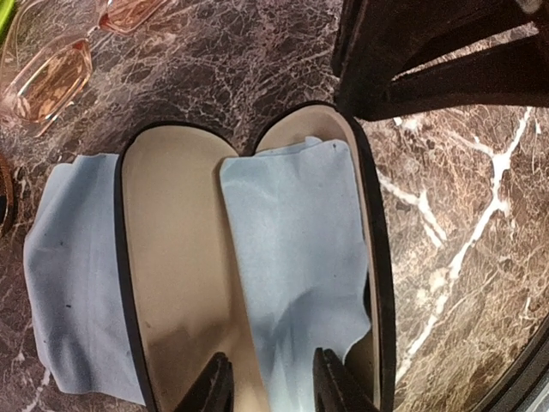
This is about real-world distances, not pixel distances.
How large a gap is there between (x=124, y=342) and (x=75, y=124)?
128 millimetres

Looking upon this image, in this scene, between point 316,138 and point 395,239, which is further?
point 395,239

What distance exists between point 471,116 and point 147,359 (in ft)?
0.676

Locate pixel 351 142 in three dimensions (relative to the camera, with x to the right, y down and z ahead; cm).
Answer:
(2.8, -2.1, 9.3)

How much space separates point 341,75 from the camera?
0.072 m

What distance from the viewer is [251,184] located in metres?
0.126

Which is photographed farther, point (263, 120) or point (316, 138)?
point (263, 120)

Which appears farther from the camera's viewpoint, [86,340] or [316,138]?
[86,340]

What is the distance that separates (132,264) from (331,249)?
0.070m

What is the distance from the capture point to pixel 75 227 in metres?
0.137

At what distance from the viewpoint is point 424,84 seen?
2.59 inches

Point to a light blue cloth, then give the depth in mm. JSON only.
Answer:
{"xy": [296, 249], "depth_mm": 117}

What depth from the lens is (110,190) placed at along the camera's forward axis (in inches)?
5.55

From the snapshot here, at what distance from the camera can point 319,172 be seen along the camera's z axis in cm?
10.6

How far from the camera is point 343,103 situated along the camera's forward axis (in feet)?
0.261

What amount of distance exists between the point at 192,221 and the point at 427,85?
0.097 m

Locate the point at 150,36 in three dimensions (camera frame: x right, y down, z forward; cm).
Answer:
(-7.2, -10.5, 15.1)

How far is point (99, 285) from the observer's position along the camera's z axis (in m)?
0.137
